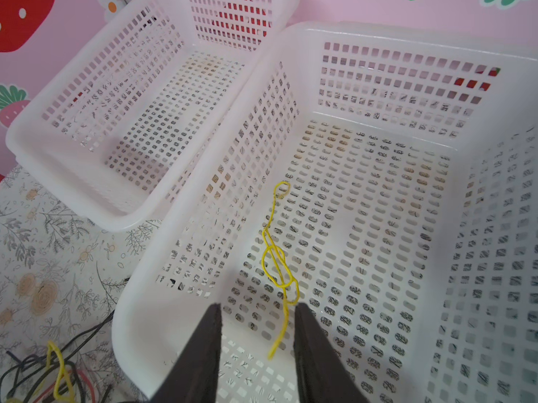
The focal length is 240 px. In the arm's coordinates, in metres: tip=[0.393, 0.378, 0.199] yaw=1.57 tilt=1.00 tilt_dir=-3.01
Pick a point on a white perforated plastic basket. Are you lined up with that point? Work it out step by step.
White perforated plastic basket: pixel (427, 137)
Spot straight below the gripper: (290, 324)
Offset right in the image ≈ 0.176 m
Offset up in the image ≈ 0.177 m
Image right, in the arm's axes = (cos(yaw), sin(yaw)) = (cos(1.57), sin(1.57)) = (0.001, 1.000)
Image up, in the arm's axes = (-sin(yaw), cos(yaw)) = (-1.000, 0.001)
Move = offset right · image right + offset up · image up = 0.176 · (0.001, 1.000) + 0.177 · (-1.000, 0.001) = (-0.177, 0.176) m
New position = tip + move = (0.393, 0.378) + (-0.177, 0.176) = (0.216, 0.554) m
Distance to move = √((-0.177)² + 0.176²) = 0.250 m
Lined up (within 0.02 m)? 0.250 ≥ 0.02, so no
